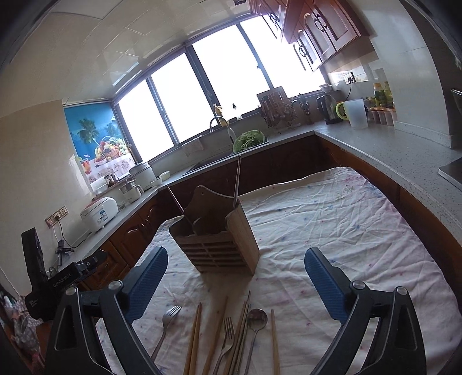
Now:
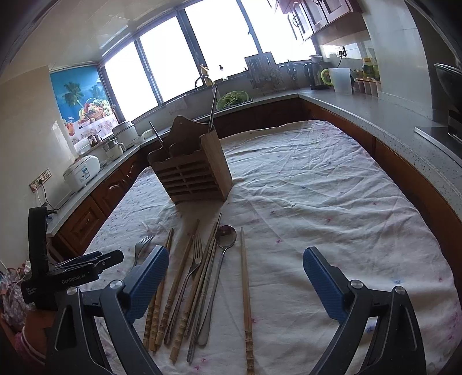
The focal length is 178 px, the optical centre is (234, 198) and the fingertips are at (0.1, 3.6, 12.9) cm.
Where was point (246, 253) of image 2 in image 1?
[277, 336]
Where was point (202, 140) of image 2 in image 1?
[228, 221]
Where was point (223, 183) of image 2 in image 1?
[251, 258]
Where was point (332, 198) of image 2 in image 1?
[361, 273]
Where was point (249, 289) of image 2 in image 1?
[279, 369]
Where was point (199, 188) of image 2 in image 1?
[226, 263]
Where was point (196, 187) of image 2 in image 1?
[223, 262]
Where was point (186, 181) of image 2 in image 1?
[212, 256]
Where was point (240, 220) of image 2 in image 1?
[271, 301]
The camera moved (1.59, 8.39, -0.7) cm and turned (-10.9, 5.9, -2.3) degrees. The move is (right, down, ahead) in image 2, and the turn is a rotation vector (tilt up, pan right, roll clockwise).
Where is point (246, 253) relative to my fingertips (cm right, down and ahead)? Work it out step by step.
Same point in image 1: (277, 336)
Lens distortion: too large to triangulate
Depth ≈ 24.2 cm
Right of the camera ≈ 1.7 cm
Down from the camera ≈ 7.8 cm
From the fingertips = (right, down, depth) - fingertips = (1.7, 7.8, 24.2) - (0.1, 3.6, 12.9) = (1.6, 4.2, 11.3) cm
Between the fingers? no
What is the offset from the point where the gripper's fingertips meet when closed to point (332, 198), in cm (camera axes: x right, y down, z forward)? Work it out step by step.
Same point in image 1: (361, 273)
Lens distortion: too large to triangulate
Depth ≈ 26.3 cm
Right of the camera ≈ 16.1 cm
Down from the camera ≈ 0.1 cm
From the fingertips = (right, down, depth) - fingertips = (16.1, 0.1, 26.3) - (0.1, 3.6, 12.9) = (16.0, -3.5, 13.4) cm
Between the fingers? no
